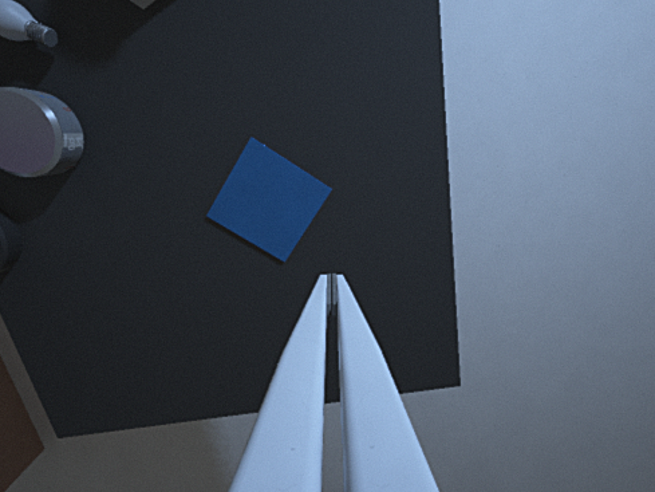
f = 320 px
* **Tool tip up/down in camera frame to the can:** up
* **jaw tips to the tile forward along the gripper's axis:** 21.7 cm
* **TCP centering move for the tile:** 7.1 cm left / 0.1 cm up
* **the bulb gripper-relative location:** 28.5 cm left / 17.0 cm up / 19.5 cm forward
* **the can offset from the gripper tips along pointing direction:** 18.9 cm
* **the can L/R of the jaws:** left
